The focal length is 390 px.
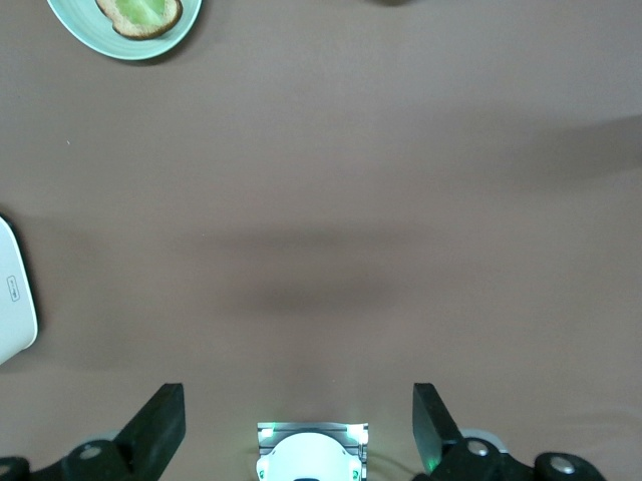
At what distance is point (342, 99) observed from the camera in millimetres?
529

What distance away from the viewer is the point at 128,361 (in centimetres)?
64.2

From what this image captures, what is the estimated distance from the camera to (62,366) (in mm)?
644

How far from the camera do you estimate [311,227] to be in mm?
579

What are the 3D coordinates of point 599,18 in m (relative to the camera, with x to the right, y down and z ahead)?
(0.357, -0.294, 0.502)

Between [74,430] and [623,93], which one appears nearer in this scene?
[623,93]

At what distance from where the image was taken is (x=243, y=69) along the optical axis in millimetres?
518

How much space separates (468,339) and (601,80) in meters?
0.42

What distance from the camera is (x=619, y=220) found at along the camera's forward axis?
0.58m

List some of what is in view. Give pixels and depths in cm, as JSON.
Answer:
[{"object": "green plate", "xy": [85, 39], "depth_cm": 48.5}]

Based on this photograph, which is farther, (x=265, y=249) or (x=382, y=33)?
(x=265, y=249)

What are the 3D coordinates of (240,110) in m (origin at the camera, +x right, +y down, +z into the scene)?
(-0.115, -0.184, 0.533)

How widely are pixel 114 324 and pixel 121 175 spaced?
24.1 cm

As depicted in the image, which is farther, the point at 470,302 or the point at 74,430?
the point at 74,430

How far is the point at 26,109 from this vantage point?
529mm

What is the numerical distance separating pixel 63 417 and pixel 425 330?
64.2 cm

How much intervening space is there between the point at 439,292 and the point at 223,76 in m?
0.45

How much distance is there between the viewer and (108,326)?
2.047 feet
